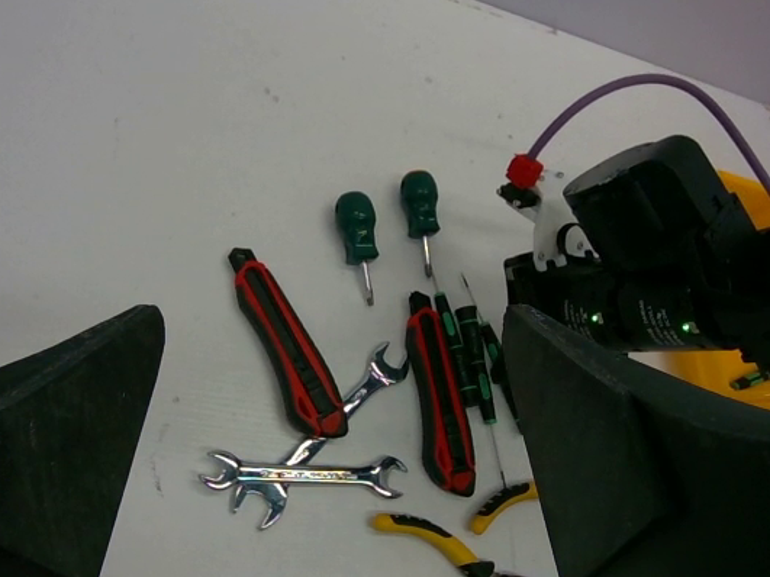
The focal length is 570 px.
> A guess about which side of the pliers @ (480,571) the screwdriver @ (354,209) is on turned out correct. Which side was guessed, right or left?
left
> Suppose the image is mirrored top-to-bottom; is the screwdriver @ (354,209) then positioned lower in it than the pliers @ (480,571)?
yes
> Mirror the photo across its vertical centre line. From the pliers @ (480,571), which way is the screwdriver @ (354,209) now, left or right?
right
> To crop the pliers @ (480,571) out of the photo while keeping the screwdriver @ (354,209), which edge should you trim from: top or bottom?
bottom
